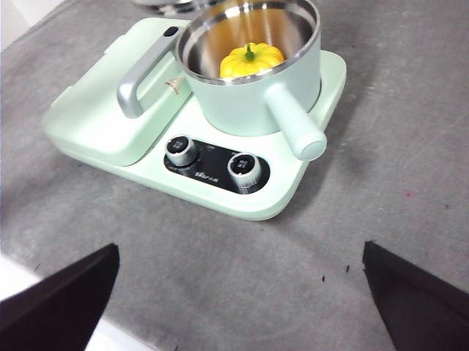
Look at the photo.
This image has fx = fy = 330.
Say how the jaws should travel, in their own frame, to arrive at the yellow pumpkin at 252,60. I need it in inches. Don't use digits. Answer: one inch to the right, then two inches up, then twelve inches forward
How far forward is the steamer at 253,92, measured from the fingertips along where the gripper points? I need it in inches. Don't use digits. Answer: nine inches
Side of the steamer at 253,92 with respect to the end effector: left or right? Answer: right
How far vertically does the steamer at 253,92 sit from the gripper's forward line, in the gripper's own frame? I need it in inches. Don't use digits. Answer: one inch up
